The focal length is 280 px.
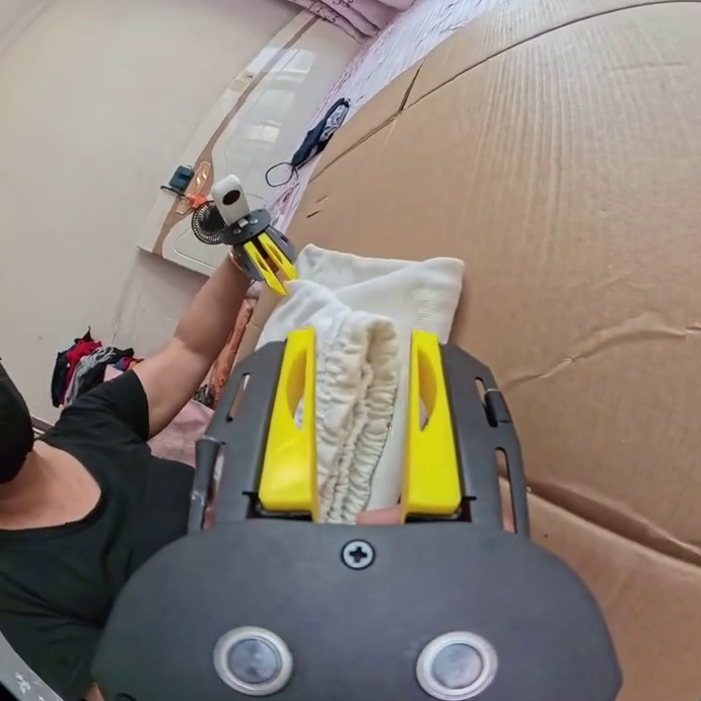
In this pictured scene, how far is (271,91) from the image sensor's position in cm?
165.9

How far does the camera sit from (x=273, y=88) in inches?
65.16

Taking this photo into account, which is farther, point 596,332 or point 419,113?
point 419,113

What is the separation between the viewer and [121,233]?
63.80 inches

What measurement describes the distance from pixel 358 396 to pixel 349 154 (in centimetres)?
87.6

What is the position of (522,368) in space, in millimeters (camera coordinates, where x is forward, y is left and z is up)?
(219, -148, -17)

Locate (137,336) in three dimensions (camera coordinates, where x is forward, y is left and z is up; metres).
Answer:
(1.852, 1.648, 0.086)

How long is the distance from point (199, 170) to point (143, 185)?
47.7 centimetres

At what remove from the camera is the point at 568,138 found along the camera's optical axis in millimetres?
203

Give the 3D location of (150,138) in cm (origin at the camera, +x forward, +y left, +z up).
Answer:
(148.6, 156.5, 158.8)

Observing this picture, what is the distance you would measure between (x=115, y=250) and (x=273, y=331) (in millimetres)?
2055

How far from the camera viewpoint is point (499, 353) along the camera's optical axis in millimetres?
243

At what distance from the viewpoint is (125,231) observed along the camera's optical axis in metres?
1.629

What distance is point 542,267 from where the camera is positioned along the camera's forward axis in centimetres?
22.1

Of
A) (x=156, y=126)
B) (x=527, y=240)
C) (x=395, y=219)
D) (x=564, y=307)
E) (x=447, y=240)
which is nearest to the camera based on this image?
(x=564, y=307)

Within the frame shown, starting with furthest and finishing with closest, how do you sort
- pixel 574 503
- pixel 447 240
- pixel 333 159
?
pixel 333 159, pixel 447 240, pixel 574 503

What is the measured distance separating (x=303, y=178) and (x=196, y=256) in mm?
940

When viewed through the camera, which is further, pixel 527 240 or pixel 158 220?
pixel 158 220

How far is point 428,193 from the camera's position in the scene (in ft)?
1.310

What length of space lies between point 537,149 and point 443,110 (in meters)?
0.309

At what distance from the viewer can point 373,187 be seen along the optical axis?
0.575 metres

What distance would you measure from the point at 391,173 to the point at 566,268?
453mm

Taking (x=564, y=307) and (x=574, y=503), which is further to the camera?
(x=564, y=307)
